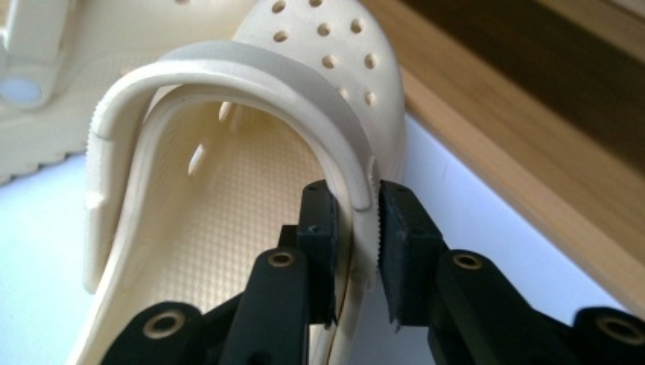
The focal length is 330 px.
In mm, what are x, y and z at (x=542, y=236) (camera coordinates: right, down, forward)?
(123, 30, 183)

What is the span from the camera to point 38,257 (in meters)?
0.18

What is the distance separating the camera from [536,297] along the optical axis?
6.62 inches

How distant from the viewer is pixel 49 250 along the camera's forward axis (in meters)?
0.18

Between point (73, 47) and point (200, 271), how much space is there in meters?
0.13

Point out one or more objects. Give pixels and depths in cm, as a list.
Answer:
- strap [251, 72]: 7.8 cm

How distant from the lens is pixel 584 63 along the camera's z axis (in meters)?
0.24

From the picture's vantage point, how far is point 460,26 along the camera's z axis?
10.16 inches

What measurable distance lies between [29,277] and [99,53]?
124 millimetres

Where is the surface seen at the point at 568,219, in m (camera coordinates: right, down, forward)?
(0.134, 0.020, 0.179)

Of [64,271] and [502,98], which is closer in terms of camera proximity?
[64,271]

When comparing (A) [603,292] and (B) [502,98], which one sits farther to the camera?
(B) [502,98]

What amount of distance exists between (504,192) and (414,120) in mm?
71

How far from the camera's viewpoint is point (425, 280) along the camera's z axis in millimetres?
74

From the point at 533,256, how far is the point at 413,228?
14.3 centimetres

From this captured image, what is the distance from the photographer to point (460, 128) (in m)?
0.21

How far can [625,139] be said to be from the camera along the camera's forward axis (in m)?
0.21

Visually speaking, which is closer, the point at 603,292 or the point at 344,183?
the point at 344,183
